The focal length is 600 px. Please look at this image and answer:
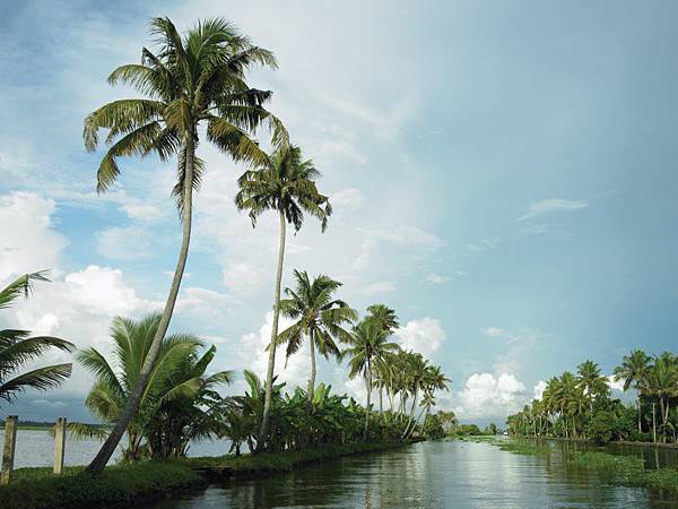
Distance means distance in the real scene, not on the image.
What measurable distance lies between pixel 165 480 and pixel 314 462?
64.4 ft

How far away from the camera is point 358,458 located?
44531 millimetres

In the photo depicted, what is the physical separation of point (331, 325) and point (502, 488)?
2011 cm

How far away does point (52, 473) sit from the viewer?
17141 mm

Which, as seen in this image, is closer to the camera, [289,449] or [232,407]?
[232,407]

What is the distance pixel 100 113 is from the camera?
757 inches

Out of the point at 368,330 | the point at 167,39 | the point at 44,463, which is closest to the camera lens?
the point at 167,39

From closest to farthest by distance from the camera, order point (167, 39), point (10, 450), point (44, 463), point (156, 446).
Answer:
1. point (10, 450)
2. point (167, 39)
3. point (156, 446)
4. point (44, 463)

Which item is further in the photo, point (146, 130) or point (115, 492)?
point (146, 130)

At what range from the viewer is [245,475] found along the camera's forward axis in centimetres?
2614

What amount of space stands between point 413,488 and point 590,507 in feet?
24.3

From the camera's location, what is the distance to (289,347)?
39.8 m

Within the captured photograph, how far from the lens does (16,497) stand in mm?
13195

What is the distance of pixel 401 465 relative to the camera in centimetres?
3656

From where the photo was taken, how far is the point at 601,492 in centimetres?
2103

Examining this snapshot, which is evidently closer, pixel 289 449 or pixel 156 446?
pixel 156 446

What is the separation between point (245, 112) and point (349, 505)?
43.6 feet

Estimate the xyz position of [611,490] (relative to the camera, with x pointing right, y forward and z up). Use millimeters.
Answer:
(9940, 21781, -8581)

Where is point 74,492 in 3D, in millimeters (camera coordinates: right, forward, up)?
(-6636, 14977, -5957)

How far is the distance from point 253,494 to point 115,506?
4.96m

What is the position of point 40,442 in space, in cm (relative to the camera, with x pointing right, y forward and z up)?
(-3939, 7881, -2480)

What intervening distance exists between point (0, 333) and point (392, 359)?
5058 centimetres

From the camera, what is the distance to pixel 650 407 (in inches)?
3071
